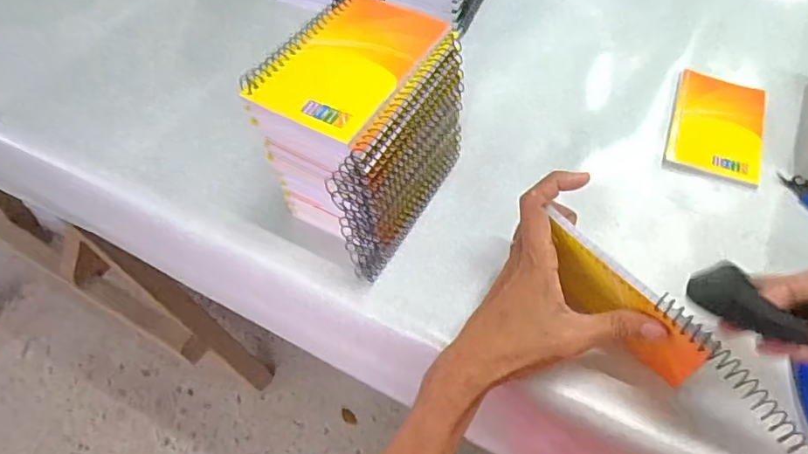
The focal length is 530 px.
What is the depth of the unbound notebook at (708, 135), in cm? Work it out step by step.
Endpoints: (671, 116), (763, 140)
Physical size ≈ 9.2 cm
Size in pixels = sqrt((763 - 671)^2 + (140 - 116)^2) = 95 px
Depth = focal length * physical size / size in pixels = 530 * 9.2 / 95 = 51.3 cm
